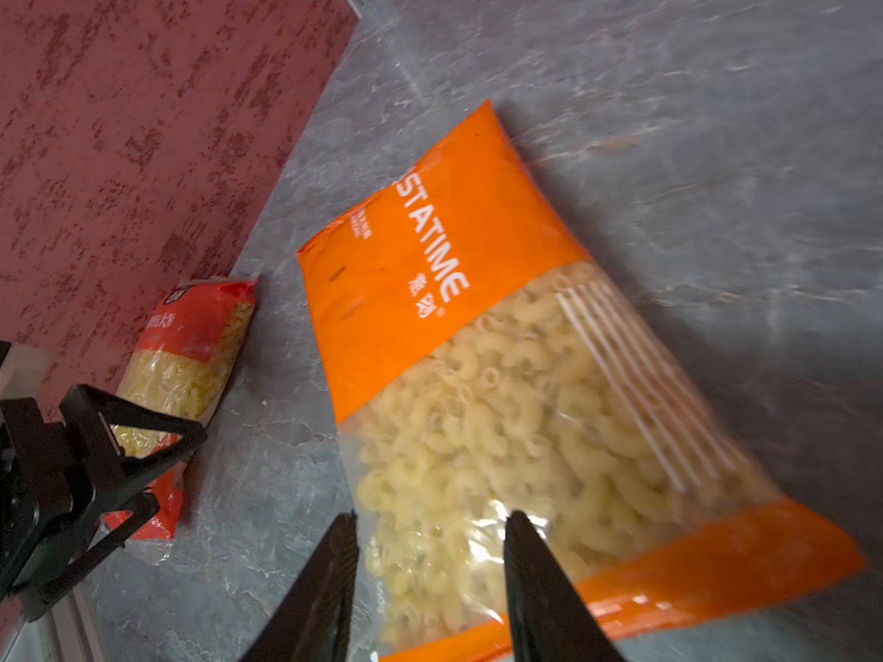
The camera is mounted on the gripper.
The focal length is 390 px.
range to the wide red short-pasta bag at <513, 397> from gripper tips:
9.3 centimeters
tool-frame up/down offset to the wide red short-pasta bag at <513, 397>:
down by 2.3 centimeters
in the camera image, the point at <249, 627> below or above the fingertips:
below
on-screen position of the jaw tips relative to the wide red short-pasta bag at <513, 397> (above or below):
below
